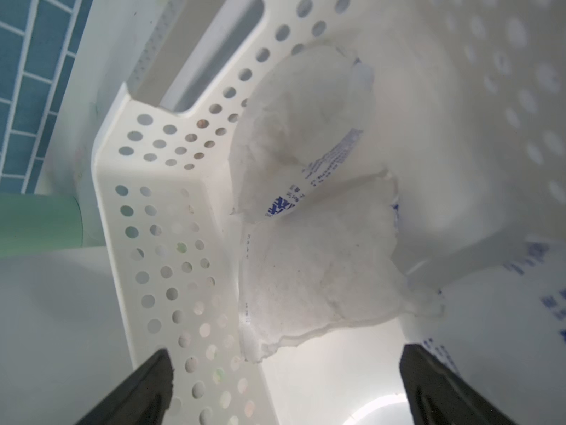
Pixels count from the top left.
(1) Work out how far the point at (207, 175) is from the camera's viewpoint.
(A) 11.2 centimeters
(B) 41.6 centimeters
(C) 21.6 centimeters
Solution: C
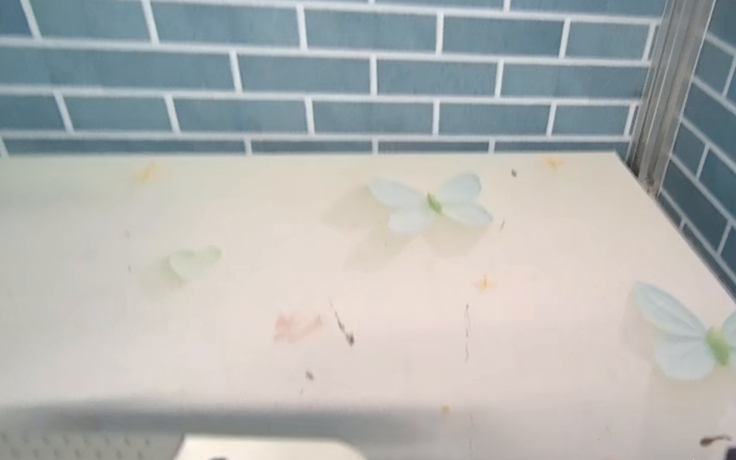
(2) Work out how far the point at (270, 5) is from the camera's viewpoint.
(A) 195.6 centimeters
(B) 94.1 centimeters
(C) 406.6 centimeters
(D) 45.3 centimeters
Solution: D
